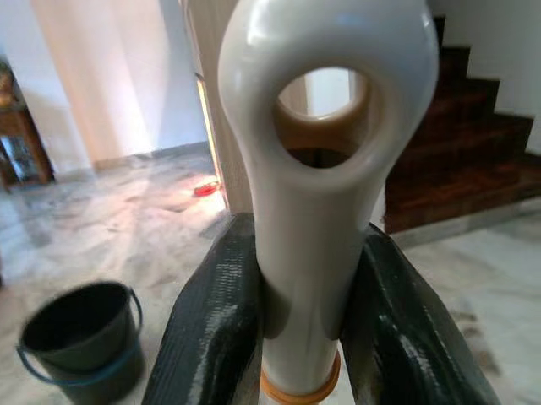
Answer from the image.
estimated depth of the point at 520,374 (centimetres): 86.7
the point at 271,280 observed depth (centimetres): 6.7
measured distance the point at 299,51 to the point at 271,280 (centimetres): 4.3
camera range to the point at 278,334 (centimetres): 7.6
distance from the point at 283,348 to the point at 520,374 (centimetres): 108.3
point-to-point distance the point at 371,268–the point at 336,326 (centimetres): 1.9
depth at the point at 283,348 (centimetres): 8.0
